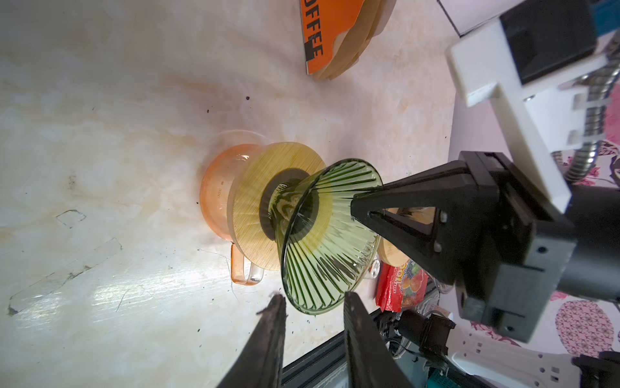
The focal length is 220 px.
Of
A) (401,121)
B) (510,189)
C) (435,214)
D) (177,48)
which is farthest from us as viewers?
(401,121)

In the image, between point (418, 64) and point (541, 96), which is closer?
point (541, 96)

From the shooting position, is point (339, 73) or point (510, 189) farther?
point (339, 73)

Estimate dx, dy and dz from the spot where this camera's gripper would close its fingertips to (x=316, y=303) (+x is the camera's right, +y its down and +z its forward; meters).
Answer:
(0.003, 0.025, 0.055)

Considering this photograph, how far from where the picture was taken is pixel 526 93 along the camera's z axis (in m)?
0.10

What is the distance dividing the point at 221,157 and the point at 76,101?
0.11m

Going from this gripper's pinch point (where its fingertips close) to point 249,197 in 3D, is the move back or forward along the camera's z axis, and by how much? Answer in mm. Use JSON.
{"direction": "forward", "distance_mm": 60}

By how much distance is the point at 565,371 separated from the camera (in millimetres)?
285

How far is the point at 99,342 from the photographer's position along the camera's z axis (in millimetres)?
185

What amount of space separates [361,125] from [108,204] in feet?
1.15

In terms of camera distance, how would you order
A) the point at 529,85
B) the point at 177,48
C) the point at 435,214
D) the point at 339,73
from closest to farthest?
the point at 529,85, the point at 435,214, the point at 177,48, the point at 339,73

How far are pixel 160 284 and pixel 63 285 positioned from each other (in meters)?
0.06

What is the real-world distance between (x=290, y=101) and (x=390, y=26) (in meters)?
0.29

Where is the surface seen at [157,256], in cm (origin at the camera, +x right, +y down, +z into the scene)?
(-14.9, 6.4, 20.6)

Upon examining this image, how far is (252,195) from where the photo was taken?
154mm

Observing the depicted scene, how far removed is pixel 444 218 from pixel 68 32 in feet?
0.93

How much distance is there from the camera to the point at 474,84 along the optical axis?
0.10m

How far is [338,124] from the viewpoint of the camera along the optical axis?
350 mm

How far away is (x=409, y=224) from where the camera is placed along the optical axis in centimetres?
16.8

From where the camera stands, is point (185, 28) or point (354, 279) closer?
point (354, 279)

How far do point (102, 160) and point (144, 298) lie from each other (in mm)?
122

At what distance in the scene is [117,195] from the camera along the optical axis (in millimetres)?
183

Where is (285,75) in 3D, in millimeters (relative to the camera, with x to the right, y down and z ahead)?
(-35, -130, 278)

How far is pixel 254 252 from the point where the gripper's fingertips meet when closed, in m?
0.08

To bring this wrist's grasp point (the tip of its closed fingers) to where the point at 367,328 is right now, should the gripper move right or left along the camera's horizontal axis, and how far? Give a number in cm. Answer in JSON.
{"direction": "right", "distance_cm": 1.9}

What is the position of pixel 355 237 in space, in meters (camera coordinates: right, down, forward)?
(0.036, 0.042, 0.187)

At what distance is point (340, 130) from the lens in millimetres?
354
